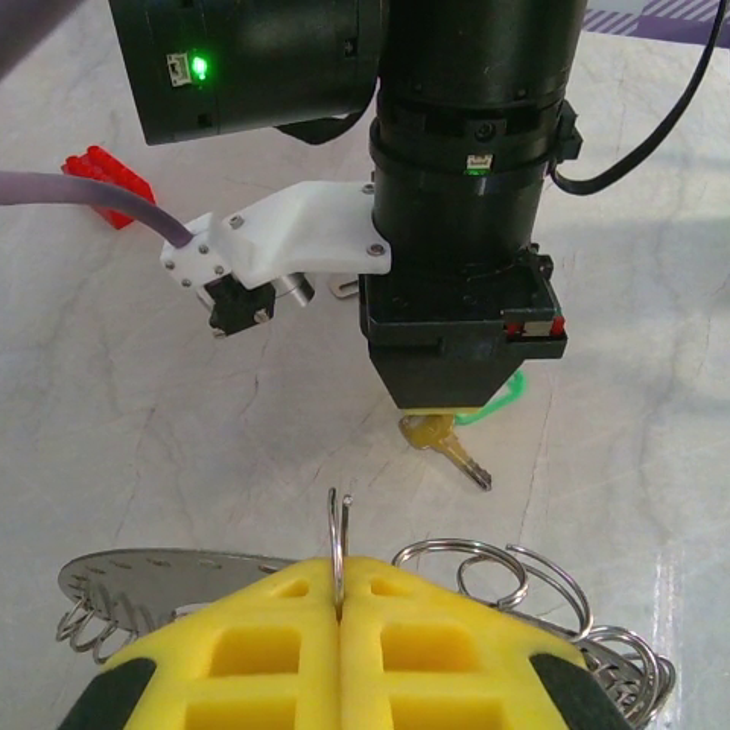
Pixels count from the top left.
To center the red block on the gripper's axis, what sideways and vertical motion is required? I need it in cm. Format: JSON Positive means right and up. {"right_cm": -15.9, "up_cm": 1.9}
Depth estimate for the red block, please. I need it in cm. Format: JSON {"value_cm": 39.8}
